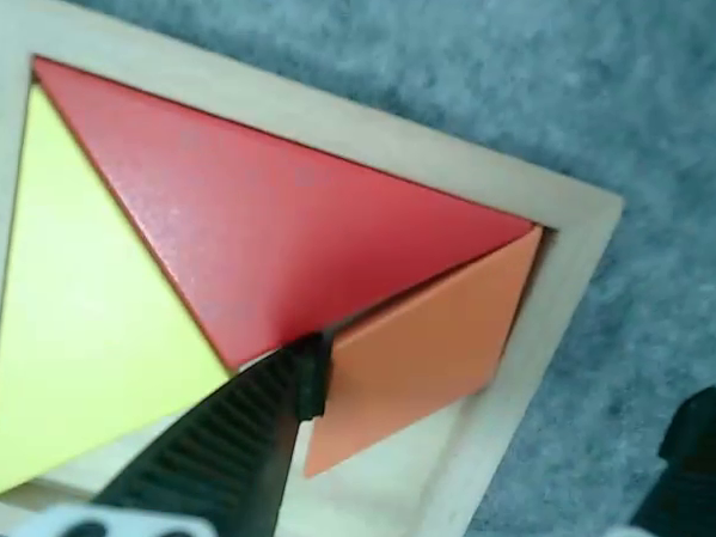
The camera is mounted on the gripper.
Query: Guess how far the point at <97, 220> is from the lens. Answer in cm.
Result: Looks like 11.0 centimeters.
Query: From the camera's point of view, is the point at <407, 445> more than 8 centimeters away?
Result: yes
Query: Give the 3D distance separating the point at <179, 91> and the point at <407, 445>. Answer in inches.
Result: roughly 3.8 inches
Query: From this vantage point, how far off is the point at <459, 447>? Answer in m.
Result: The point at <459, 447> sits about 0.134 meters away.
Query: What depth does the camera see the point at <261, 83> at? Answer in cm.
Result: Roughly 10.0 centimeters.
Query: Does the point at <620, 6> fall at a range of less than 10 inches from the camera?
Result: yes
